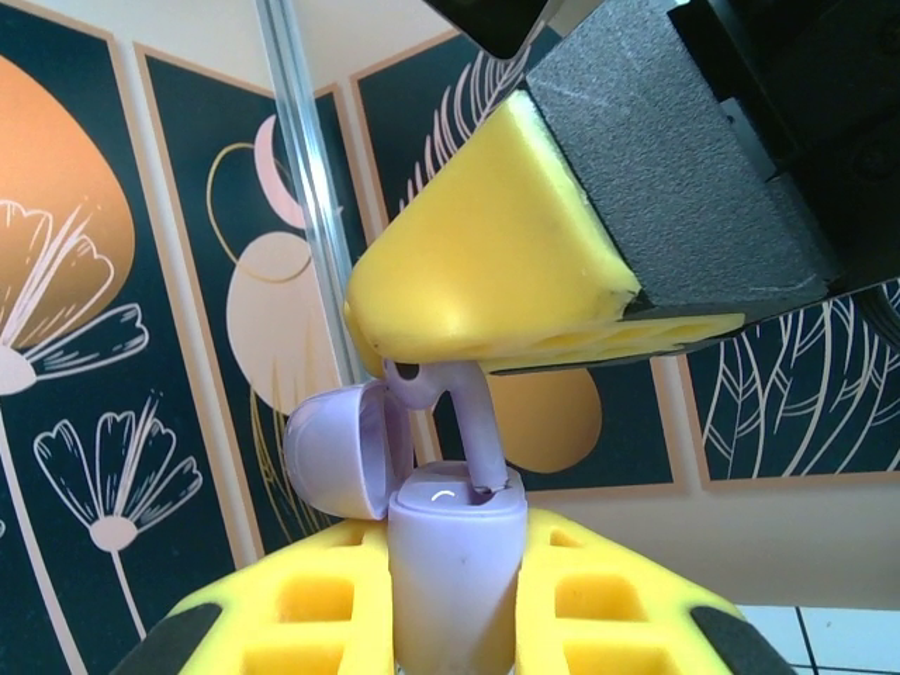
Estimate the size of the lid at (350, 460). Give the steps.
True span ≈ 1.9 cm
Edges: (338, 389), (360, 517)
Span in pixels = √((360 - 338)² + (517 - 389)²) = 130 px
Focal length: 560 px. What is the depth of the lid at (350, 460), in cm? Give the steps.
Distance from the camera = focal length · true span / span in pixels = 560 · 1.9 / 130 = 8.2 cm
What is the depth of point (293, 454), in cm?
8.4
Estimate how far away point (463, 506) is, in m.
0.075
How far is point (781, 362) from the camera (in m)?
0.614
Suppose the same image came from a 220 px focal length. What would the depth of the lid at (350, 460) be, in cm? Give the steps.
Distance from the camera = focal length · true span / span in pixels = 220 · 1.9 / 130 = 3.2 cm
